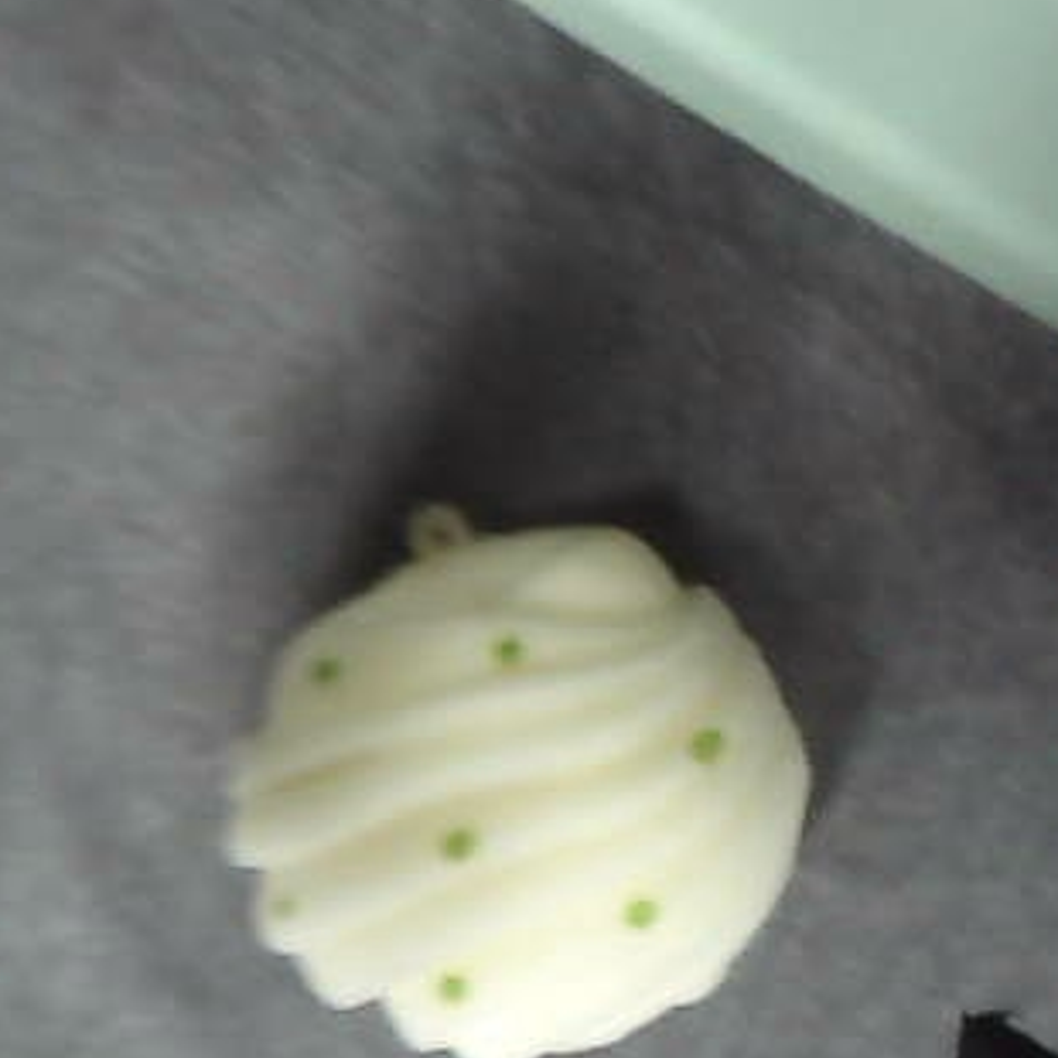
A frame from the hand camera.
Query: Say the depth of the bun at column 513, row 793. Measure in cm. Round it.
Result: Depth: 14 cm.
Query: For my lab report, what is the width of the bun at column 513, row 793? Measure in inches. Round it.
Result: 2 in or so.
